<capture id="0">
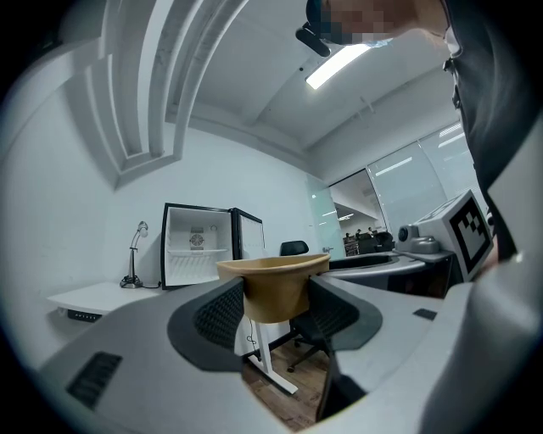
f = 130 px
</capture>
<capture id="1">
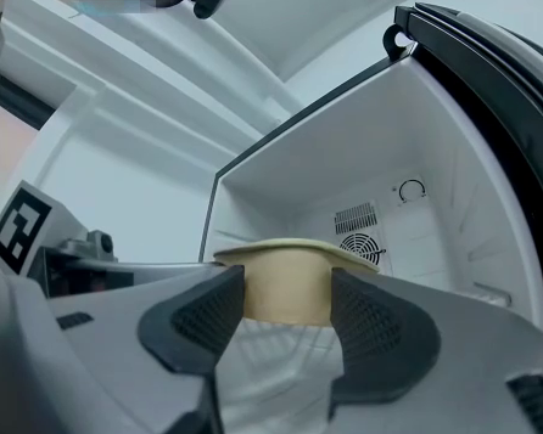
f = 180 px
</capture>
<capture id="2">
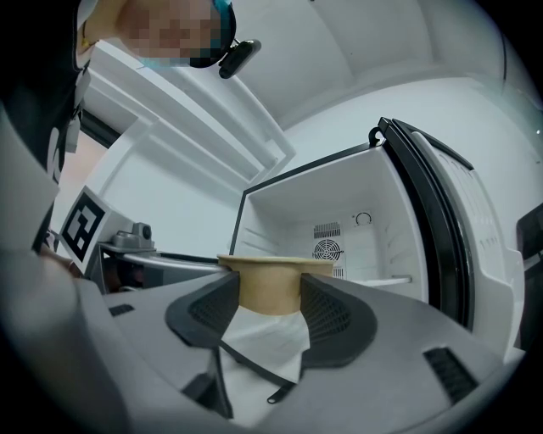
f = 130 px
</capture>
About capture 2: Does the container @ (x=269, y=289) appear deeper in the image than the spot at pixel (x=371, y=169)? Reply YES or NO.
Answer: NO.
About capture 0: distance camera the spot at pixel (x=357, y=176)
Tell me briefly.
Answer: About 2.4 meters.
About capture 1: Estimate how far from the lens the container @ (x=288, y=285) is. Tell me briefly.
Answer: 0.1 meters, roughly.
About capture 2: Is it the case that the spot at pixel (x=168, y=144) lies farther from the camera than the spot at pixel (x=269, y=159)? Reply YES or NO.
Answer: NO.
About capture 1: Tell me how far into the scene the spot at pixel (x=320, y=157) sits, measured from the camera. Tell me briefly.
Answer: Maybe 0.3 meters.
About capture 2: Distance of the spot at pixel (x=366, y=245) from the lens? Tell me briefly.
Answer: Looks like 0.3 meters.
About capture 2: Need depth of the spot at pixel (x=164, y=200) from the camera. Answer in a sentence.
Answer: That's 0.6 meters.
